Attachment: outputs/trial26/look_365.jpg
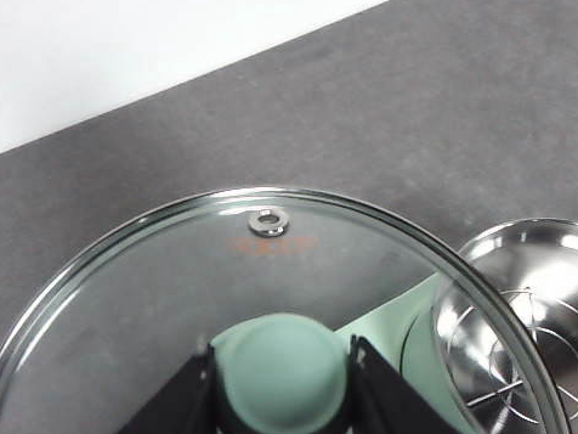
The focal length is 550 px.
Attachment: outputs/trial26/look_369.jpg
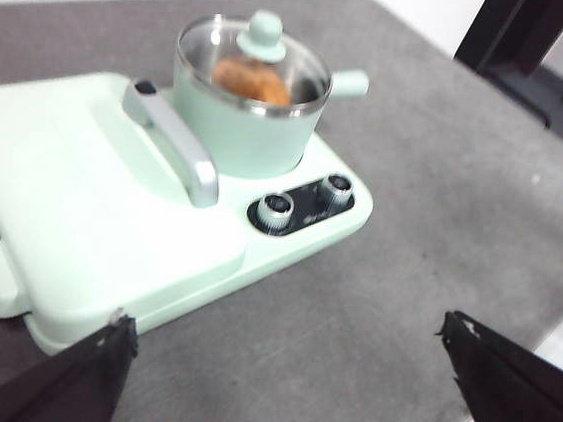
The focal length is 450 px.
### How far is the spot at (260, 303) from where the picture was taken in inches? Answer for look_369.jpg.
~17.4 inches

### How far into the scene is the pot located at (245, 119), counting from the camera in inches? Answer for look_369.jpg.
~16.3 inches

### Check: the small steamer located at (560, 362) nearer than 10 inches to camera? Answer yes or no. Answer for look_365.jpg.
no

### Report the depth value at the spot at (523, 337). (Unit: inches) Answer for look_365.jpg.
~6.3 inches

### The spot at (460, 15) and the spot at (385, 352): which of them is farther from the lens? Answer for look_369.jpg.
the spot at (460, 15)

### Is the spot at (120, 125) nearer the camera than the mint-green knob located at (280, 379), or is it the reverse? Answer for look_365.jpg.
the mint-green knob located at (280, 379)

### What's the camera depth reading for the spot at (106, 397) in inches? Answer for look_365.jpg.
~6.4 inches

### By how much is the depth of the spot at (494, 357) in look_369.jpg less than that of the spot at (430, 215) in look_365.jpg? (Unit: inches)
16.1 inches

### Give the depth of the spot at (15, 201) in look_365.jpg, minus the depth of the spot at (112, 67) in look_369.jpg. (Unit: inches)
-5.6 inches

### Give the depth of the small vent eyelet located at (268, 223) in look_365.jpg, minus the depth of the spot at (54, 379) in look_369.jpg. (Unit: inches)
3.8 inches

